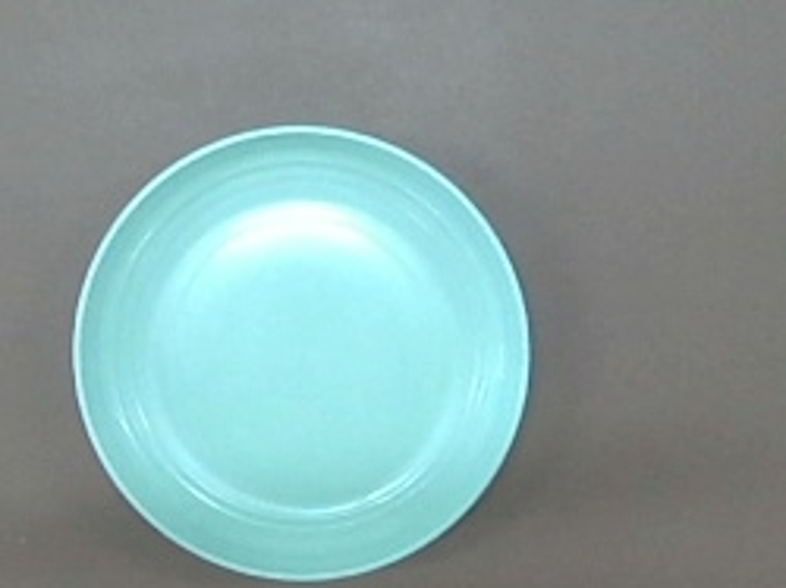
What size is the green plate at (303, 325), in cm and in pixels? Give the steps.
True size: about 19.8 cm
Opposite edges: (300, 127), (300, 580)
Size in the image = 580 - 127 = 453 px
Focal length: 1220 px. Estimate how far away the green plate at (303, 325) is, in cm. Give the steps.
Depth = focal length * true size / size in the image = 1220 * 19.8 / 453 = 53.3 cm
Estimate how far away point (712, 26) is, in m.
0.531
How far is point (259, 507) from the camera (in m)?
0.555
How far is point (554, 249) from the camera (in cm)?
54.7
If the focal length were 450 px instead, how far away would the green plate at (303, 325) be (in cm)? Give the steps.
Depth = focal length * true size / size in the image = 450 * 19.8 / 453 = 19.7 cm
